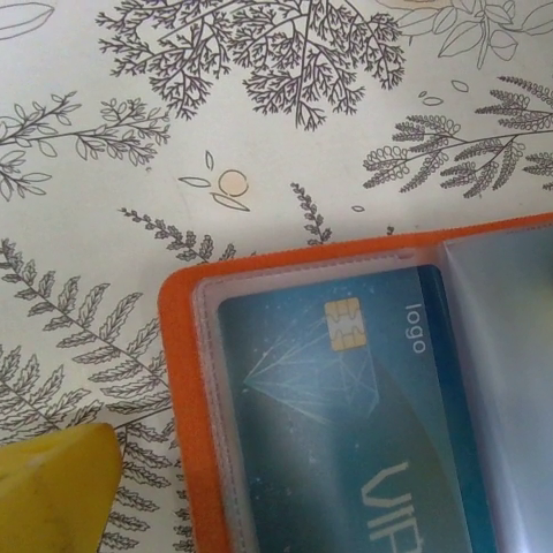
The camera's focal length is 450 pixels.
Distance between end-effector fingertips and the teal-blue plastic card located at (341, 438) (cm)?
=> 0.6
